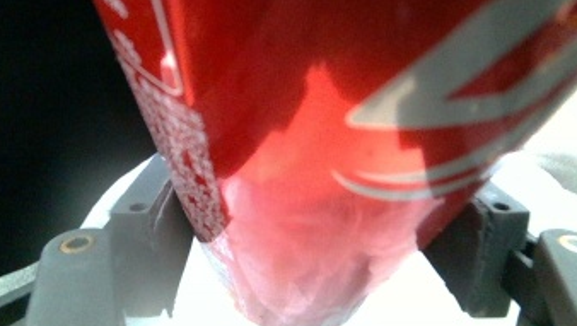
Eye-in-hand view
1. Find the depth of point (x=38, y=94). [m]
0.900
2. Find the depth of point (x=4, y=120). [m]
0.886
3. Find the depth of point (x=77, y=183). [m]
1.054
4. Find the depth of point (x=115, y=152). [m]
1.069
